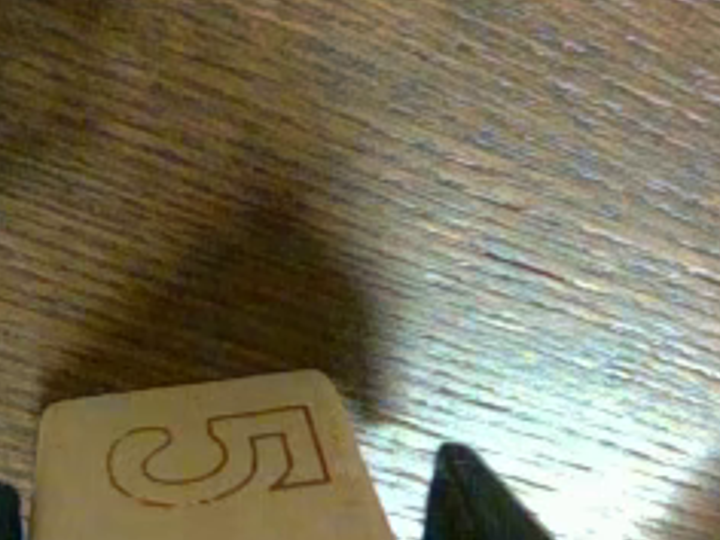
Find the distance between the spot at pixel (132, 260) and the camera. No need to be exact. 4 in
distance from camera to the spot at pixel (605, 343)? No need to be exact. 4 in
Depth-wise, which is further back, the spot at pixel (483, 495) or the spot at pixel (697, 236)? The spot at pixel (697, 236)
